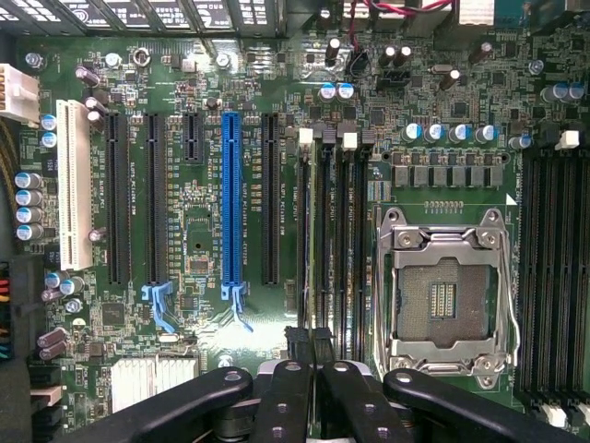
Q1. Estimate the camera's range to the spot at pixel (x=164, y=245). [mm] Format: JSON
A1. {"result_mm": 198}

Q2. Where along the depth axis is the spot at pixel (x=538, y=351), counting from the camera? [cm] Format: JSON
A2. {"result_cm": 20.3}

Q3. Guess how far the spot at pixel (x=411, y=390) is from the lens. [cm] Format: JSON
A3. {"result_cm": 9.4}

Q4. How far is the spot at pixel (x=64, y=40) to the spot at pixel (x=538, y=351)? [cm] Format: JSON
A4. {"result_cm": 31.2}

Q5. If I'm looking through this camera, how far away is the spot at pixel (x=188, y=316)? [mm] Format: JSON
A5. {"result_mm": 201}

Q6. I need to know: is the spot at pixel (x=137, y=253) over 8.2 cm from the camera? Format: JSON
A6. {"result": true}

